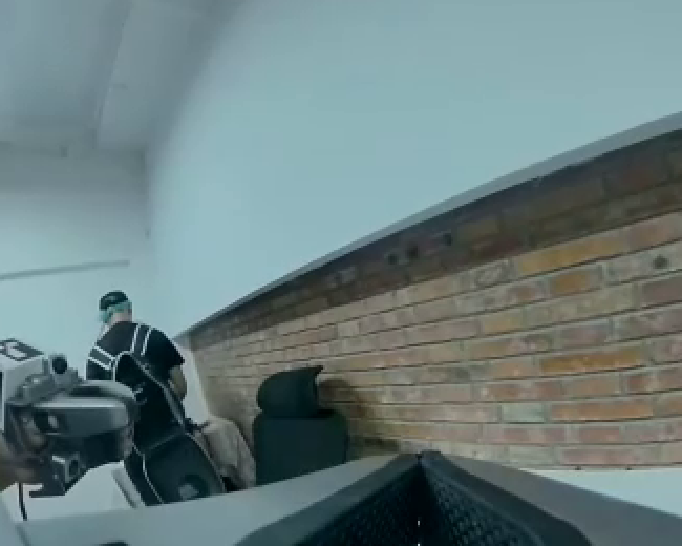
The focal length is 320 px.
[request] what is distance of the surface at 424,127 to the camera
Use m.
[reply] About 0.634 meters.
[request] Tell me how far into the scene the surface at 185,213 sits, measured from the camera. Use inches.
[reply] About 74.5 inches.
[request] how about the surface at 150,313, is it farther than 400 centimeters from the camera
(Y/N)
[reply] N.
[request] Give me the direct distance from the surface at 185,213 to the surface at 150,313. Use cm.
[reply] About 126.7 centimeters.
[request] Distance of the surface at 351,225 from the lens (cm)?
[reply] About 82.3 centimeters.
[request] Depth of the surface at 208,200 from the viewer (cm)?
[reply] About 158.0 centimeters.
